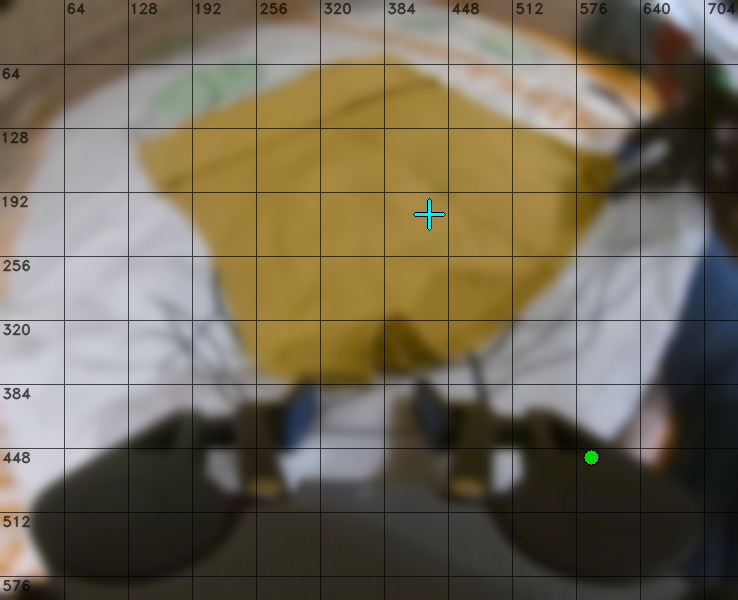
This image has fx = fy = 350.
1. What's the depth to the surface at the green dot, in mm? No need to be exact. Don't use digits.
Sixty-two millimetres.
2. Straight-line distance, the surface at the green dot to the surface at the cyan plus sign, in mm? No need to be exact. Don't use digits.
Two hundred thirty-four millimetres.
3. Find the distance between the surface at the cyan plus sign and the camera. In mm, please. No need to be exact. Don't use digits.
Two hundred sixty-eight millimetres.
